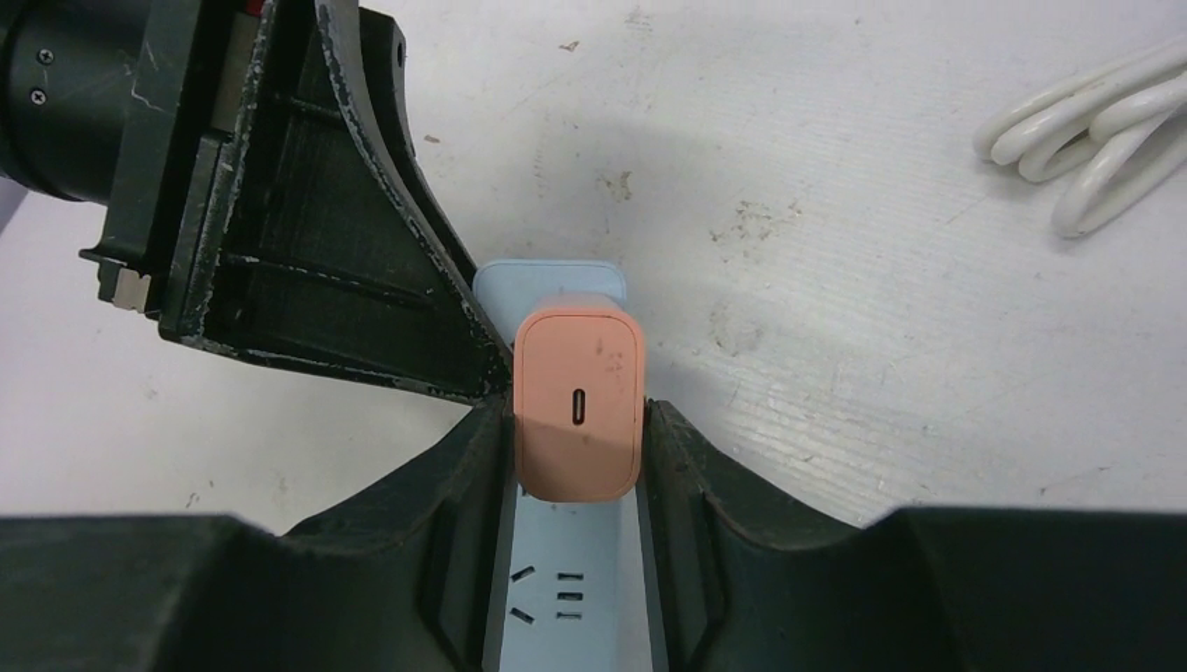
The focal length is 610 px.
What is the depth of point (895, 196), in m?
0.238
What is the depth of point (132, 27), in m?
0.144
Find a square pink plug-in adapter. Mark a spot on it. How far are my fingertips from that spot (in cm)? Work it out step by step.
Where the fingertips would meet: at (576, 409), depth ≈ 14.9 cm
Square pink plug-in adapter: at (578, 339), depth ≈ 12.7 cm
Ahead = object depth - fingertip depth = 12.7 - 14.9 = -2.2 cm
Right of the fingertips ≈ 0.1 cm
Down from the fingertips ≈ -1.7 cm
Total distance = sqrt(ahead^2 + right^2 + down^2) = sqrt((-2.2)^2 + 0.1^2 + (-1.7)^2) = 2.8 cm
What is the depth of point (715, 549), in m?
0.068
